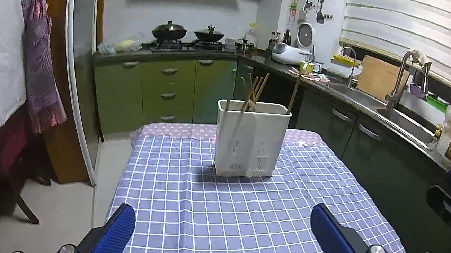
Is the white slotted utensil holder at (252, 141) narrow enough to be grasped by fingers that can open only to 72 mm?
Nope

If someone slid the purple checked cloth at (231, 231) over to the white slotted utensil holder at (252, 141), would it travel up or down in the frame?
Up

